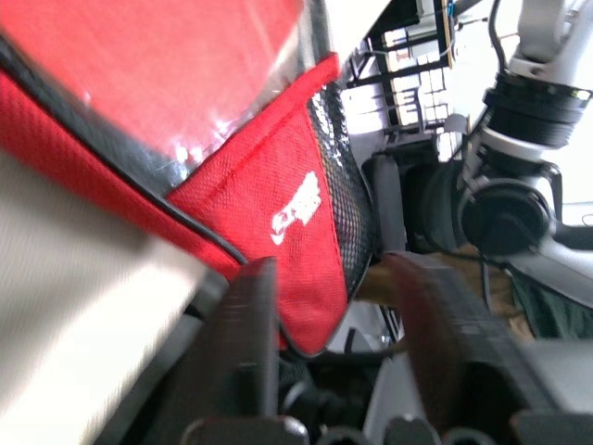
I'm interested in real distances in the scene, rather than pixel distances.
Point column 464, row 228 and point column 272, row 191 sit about 199 millimeters from each other.
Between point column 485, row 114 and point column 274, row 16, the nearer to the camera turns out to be point column 274, row 16.
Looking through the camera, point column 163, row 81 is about 109 millimeters away.
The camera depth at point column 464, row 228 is 291 millimeters.
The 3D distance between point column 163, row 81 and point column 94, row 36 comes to 21 millimeters.
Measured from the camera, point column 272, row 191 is 157 millimeters away.
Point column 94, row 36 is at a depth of 93 millimeters.
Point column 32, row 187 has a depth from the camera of 85 millimeters.
